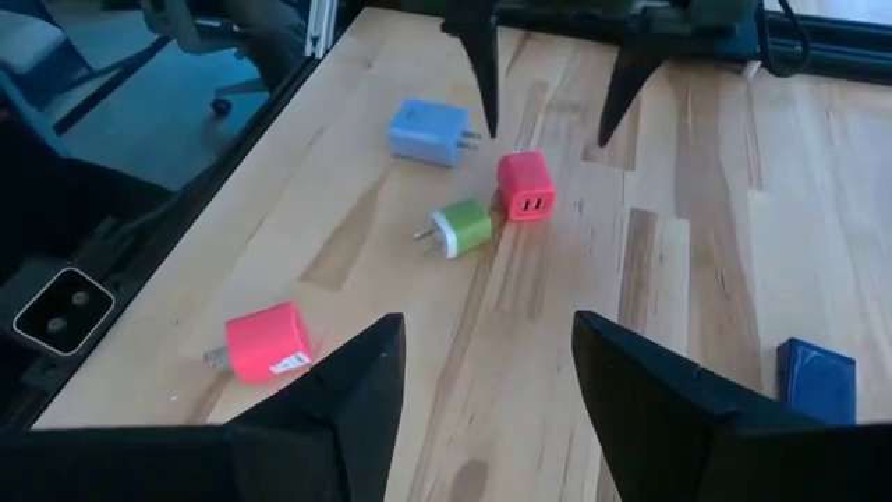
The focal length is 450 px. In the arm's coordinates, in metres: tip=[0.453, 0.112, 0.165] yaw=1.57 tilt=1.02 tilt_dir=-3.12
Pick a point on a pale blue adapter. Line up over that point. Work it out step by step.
Pale blue adapter: pixel (427, 130)
Going straight down, the gripper lands at: (484, 480)
Offset right in the picture ~ -0.035 m
Offset up in the picture ~ 0.244 m
Picture right, in the arm's axes = (cos(yaw), sin(yaw)) = (cos(1.57), sin(1.57)) = (0.001, 1.000)
Picture up, in the arm's axes = (-sin(yaw), cos(yaw)) = (-1.000, 0.001)
Move = offset right * picture right + offset up * picture up = -0.035 * (0.001, 1.000) + 0.244 * (-1.000, 0.001) = (-0.244, -0.035) m
New position = tip + move = (0.453, 0.112) + (-0.244, -0.035) = (0.209, 0.077) m
Distance to move = sqrt((-0.244)**2 + (-0.035)**2) = 0.246 m
Lined up to begin with (within 0.02 m)? 0.246 >= 0.02, so no
